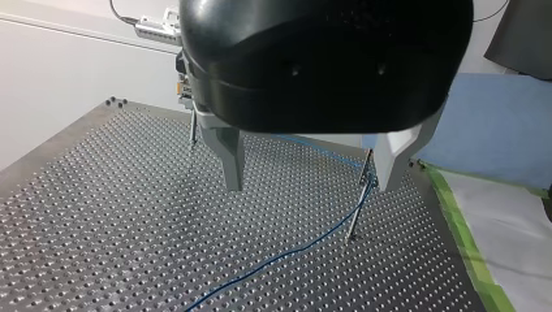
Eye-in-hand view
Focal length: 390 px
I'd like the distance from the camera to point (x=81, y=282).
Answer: 48.6 cm
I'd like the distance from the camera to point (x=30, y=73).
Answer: 146.8 cm
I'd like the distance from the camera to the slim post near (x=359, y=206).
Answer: 64.8 cm
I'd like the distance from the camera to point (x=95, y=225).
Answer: 58.1 cm
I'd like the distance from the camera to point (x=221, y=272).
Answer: 54.5 cm
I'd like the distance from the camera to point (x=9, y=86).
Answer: 149.4 cm
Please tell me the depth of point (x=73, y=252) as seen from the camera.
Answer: 52.6 cm
